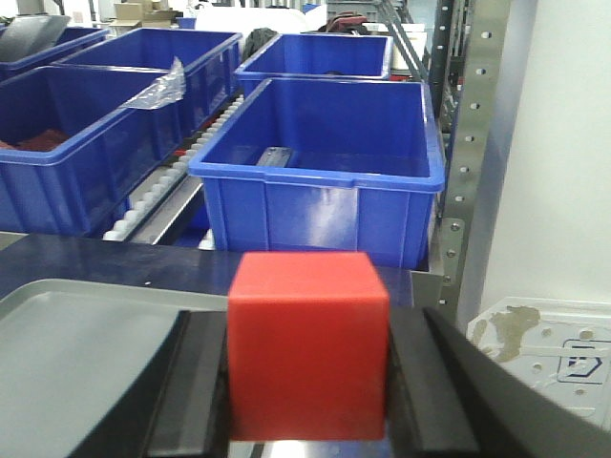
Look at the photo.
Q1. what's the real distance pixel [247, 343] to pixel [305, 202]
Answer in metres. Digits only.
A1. 0.545

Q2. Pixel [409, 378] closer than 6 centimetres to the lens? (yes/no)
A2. No

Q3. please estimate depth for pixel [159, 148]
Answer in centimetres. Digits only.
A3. 99.9

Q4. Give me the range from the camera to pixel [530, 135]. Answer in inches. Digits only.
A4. 29.9

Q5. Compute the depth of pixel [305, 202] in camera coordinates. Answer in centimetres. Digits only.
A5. 63.8

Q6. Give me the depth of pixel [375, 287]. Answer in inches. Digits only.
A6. 4.0

